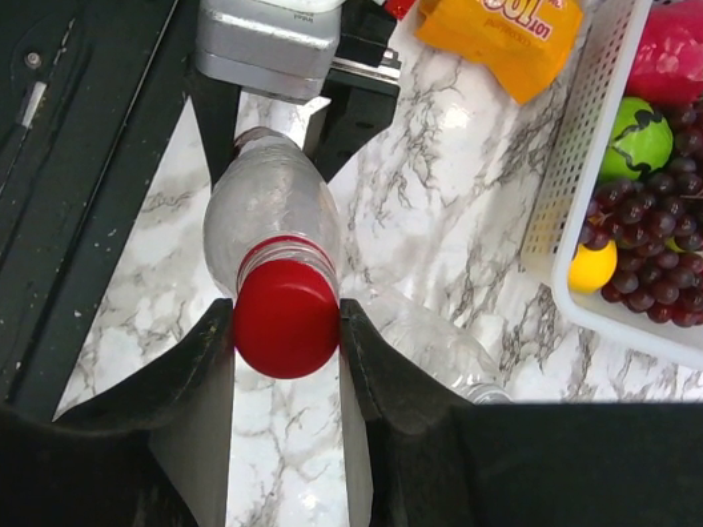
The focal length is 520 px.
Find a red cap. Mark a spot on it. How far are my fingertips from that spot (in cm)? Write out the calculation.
Where the fingertips would meet: at (289, 311), depth: about 14.9 cm
Red cap: at (288, 312), depth: about 14.2 cm
Forward = object depth - fingertip depth = 14.2 - 14.9 = -0.7 cm
Right of the fingertips: about 0.0 cm
Down from the fingertips: about -0.1 cm
Distance = sqrt(forward^2 + right^2 + down^2) = sqrt((-0.7)^2 + 0.0^2 + (-0.1)^2) = 0.7 cm
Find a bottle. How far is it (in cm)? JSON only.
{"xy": [270, 220], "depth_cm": 19.2}
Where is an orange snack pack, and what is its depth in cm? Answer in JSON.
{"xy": [501, 5], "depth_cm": 41.7}
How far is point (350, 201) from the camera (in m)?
0.468
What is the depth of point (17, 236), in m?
0.404
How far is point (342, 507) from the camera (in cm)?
48.7
